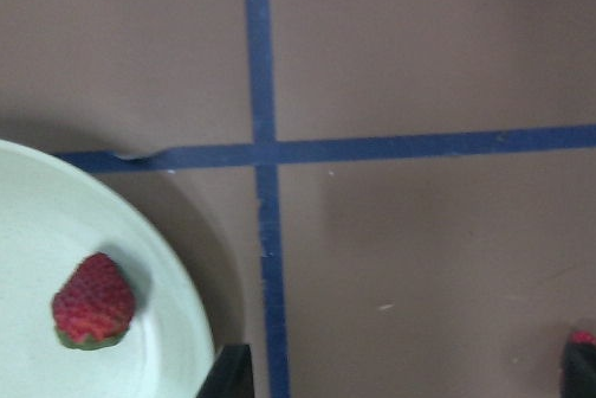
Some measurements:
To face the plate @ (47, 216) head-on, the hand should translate 14.7 cm to the left and 2.8 cm up.
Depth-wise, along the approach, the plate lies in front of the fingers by 7.7 cm.
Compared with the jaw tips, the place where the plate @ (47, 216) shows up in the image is higher.
